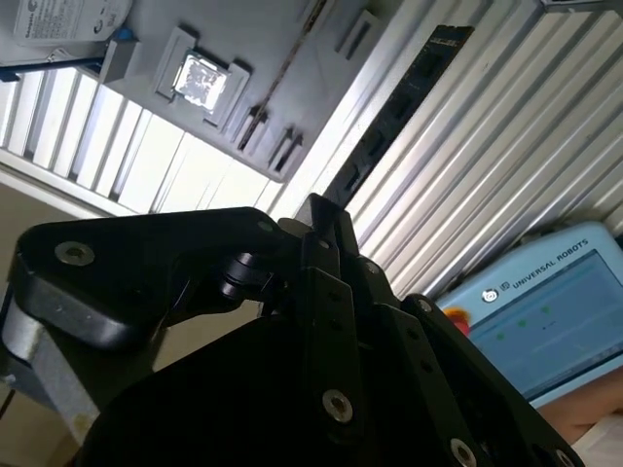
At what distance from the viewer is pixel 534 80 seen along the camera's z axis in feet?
1.071

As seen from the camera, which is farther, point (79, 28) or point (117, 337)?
point (79, 28)

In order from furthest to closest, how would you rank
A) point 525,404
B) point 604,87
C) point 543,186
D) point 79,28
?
point 543,186 > point 604,87 > point 79,28 > point 525,404

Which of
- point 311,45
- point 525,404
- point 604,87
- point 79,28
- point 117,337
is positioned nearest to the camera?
point 117,337

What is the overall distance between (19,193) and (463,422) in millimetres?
437

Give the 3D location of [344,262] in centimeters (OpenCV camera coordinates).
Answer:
(1.1, 1.0, 12.5)

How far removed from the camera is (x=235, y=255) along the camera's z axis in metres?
0.100

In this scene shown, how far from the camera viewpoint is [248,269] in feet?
0.342

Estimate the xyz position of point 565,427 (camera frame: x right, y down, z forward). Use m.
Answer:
(0.490, 0.375, 0.733)

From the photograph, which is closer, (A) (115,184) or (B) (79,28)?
(B) (79,28)

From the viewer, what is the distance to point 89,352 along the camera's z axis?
6.6 centimetres

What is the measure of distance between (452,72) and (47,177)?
0.381m

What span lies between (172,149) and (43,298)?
30.9 centimetres

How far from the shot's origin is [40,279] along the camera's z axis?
64mm

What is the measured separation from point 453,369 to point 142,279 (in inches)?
3.02

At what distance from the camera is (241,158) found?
346 mm

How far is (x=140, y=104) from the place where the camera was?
0.324 meters

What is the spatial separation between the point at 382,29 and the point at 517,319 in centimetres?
32.7

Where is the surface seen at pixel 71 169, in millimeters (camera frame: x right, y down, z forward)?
(-225, -59, 358)

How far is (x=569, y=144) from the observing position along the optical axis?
1.162 feet

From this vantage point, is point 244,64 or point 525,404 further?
point 244,64

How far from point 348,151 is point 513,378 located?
346 mm

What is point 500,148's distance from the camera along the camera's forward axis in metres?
0.355
